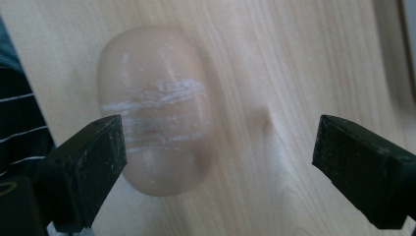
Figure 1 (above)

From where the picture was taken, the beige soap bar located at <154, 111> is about 11.4 cm away.
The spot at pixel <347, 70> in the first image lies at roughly 13.1 cm from the camera.
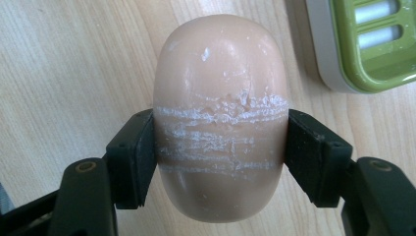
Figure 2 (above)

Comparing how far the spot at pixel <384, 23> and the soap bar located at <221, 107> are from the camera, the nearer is the soap bar located at <221, 107>.
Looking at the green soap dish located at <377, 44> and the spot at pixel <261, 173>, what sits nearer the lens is the spot at pixel <261, 173>.
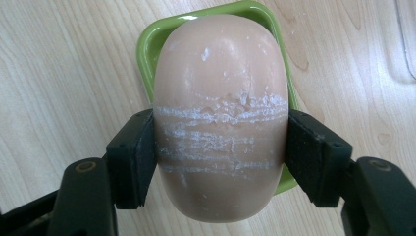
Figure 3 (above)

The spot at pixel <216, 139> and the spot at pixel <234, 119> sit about 0.9 cm from each other.
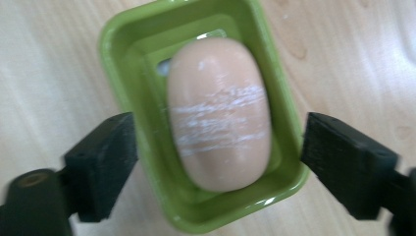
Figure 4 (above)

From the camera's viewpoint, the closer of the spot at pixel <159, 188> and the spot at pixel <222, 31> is the spot at pixel <159, 188>.
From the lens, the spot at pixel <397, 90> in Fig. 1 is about 13.3 cm away.
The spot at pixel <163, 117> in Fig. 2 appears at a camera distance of 7.9 cm.
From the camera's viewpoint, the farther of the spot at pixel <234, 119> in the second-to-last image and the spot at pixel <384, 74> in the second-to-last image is the spot at pixel <384, 74> in the second-to-last image.
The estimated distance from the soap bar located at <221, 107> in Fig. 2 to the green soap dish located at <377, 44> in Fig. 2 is 14.1 cm.
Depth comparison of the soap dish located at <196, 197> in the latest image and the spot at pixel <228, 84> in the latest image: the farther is the soap dish located at <196, 197> in the latest image.
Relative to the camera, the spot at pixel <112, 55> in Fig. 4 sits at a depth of 11.2 cm.
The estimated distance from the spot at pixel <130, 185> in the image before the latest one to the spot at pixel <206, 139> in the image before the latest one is 2.9 cm.
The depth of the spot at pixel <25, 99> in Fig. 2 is 12.7 cm.
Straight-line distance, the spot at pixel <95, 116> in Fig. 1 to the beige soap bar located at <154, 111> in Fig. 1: 4.3 cm.
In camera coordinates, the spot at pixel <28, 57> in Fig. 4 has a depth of 13.7 cm.
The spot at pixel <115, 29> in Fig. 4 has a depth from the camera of 11.0 cm.
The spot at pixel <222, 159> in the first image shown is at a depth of 13.5 cm.
